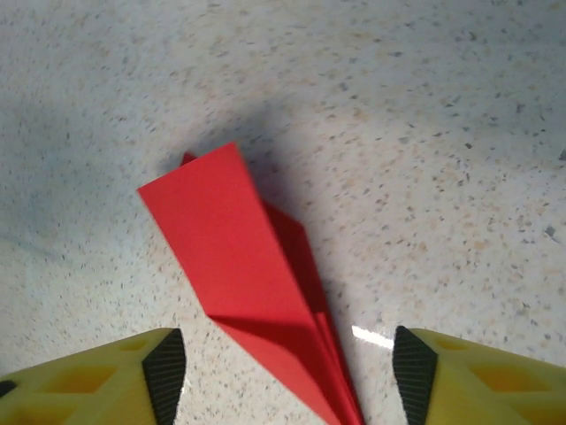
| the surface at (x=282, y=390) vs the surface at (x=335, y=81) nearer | the surface at (x=335, y=81) |
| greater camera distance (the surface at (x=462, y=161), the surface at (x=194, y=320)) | the surface at (x=194, y=320) |
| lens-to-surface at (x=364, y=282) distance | 7.2 inches |
